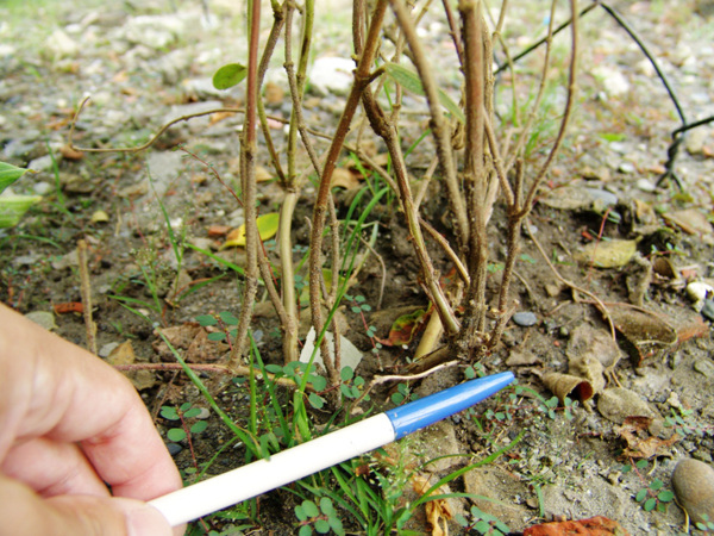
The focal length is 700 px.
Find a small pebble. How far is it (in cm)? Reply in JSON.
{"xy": [695, 488], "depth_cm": 26.6}
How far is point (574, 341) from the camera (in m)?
0.33
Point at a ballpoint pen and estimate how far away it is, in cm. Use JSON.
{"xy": [320, 450], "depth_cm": 24.8}
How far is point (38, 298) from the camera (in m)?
0.35
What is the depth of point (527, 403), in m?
0.30
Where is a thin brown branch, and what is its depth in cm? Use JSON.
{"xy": [571, 284], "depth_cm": 33.9}
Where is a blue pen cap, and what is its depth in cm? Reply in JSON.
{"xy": [444, 403], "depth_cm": 26.6}
